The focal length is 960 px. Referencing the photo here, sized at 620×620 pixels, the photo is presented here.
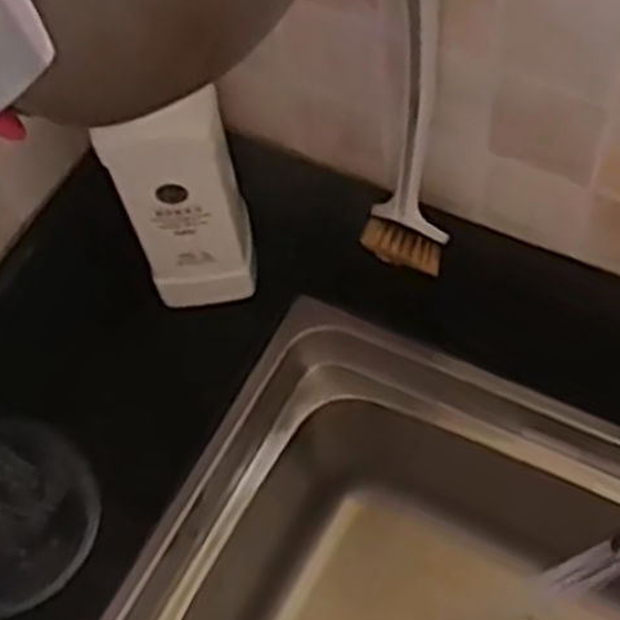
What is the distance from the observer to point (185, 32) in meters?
0.419

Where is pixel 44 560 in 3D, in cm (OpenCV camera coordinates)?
(-19.5, 18.7, 71.7)

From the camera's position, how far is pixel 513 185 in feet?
2.161

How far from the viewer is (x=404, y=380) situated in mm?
825

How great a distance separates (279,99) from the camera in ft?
2.253

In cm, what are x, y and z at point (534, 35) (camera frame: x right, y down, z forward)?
(12.9, -15.5, 54.9)

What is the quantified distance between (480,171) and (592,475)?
30.3cm

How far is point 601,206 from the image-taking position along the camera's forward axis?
0.632 meters

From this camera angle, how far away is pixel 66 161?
2.446ft

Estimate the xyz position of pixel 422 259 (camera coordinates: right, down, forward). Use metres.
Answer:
(0.080, -0.034, 0.671)

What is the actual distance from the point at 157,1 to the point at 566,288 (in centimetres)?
55.6

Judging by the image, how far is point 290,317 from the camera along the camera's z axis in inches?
31.59

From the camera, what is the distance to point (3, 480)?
69.6 cm

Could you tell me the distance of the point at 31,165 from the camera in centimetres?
71.6
